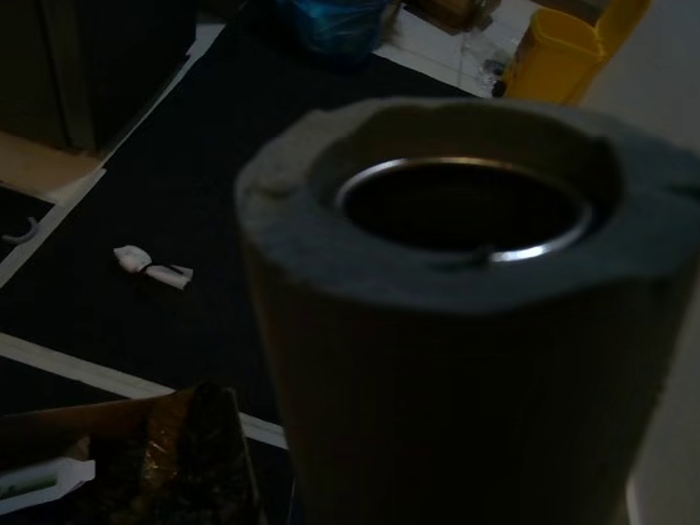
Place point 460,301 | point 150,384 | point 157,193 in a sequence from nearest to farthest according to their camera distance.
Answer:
point 460,301 → point 150,384 → point 157,193

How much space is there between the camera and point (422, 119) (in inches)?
3.71

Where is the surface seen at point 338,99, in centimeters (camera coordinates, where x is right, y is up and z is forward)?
(-3.2, 44.7, 140.8)

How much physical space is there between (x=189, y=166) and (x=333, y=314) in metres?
1.099

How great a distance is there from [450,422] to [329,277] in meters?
0.027

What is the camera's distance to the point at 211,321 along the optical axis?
2.887 feet

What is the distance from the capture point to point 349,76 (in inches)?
58.92

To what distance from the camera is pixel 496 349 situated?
0.209ft

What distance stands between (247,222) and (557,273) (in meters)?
0.043

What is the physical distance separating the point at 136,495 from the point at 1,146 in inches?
30.36

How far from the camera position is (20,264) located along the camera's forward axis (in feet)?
2.769

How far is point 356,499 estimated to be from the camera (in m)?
0.087

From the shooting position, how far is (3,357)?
74.6 cm

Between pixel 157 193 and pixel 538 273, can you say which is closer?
pixel 538 273

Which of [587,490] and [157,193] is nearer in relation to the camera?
[587,490]

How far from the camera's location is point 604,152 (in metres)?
0.083

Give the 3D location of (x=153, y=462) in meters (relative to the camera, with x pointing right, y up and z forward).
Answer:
(-0.219, -0.223, 0.565)

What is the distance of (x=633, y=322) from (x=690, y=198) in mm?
22

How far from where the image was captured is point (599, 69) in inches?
58.77

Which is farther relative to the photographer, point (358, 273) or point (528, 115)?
point (528, 115)

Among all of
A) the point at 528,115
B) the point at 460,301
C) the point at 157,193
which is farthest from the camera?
the point at 157,193

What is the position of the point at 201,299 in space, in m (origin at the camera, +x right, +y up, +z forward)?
(-0.262, -0.067, 0.900)
